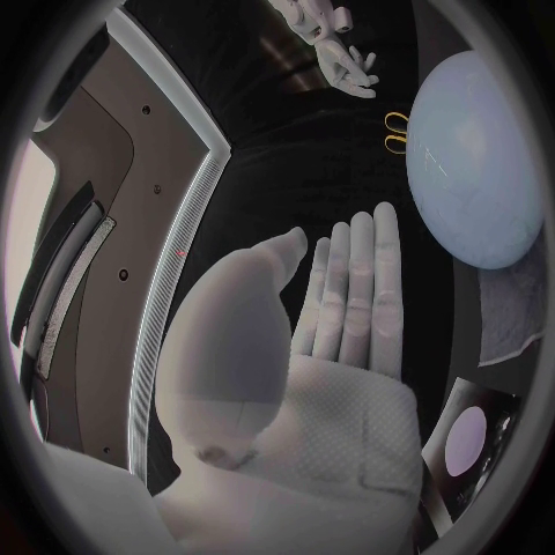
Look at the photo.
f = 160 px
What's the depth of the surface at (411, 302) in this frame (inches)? approximately 18.7 inches
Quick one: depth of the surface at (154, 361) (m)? approximately 1.071 metres
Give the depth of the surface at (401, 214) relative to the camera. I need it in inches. approximately 22.5 inches
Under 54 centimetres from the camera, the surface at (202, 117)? no
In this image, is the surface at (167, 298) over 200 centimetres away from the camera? no
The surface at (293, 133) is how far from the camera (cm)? approximately 106.2 centimetres
